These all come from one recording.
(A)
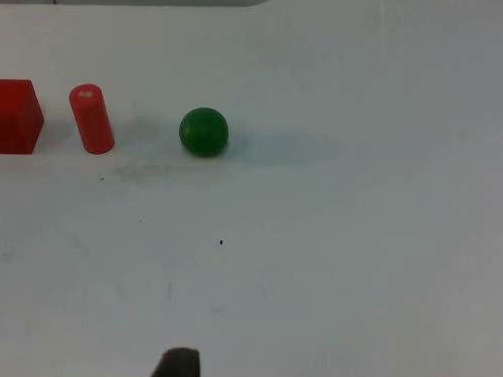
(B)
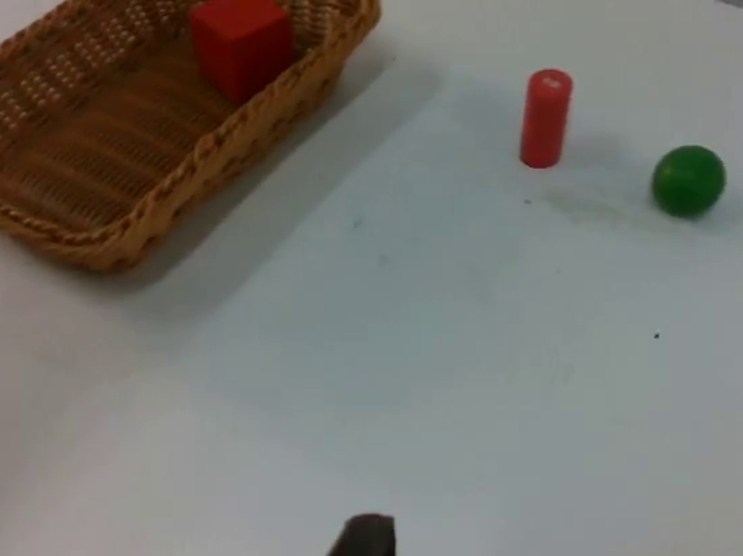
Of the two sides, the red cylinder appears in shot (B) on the right.
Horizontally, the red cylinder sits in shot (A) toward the left.
